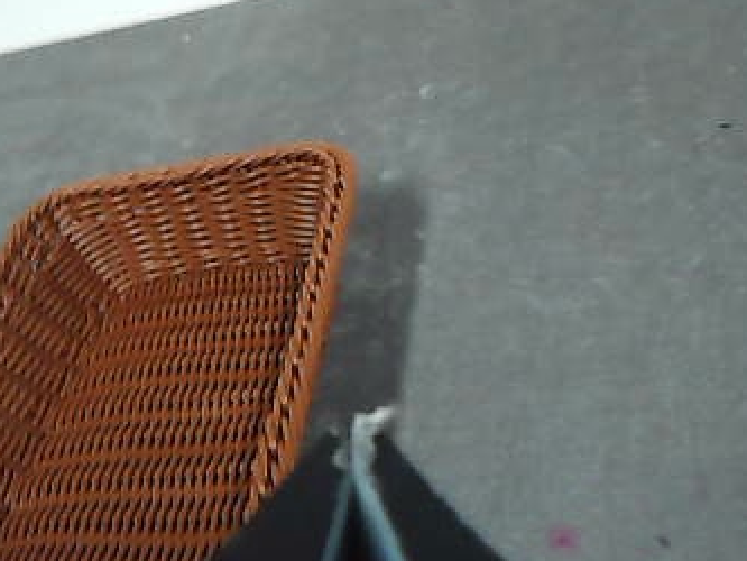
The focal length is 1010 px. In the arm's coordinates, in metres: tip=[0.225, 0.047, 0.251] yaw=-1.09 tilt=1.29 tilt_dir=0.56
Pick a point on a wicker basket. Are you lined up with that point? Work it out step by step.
Wicker basket: at (106, 418)
Where the gripper would land if it went straight down: below the picture
Error right in the picture ≈ -0.185 m
Error up in the picture ≈ 0.243 m
Picture right, in the arm's axes = (cos(yaw), sin(yaw)) = (cos(-1.09), sin(-1.09)) = (0.462, -0.887)
Picture up, in the arm's axes = (-sin(yaw), cos(yaw)) = (0.887, 0.462)
Move = error right · picture right + error up · picture up = -0.185 · (0.462, -0.887) + 0.243 · (0.887, 0.462) = (0.130, 0.276) m
Goal = tip + move = (0.225, 0.047) + (0.130, 0.276) = (0.355, 0.323) m
Distance to move = √(0.130² + 0.276²) = 0.305 m
Lined up (within 0.02 m)? 0.305 ≥ 0.02, so no
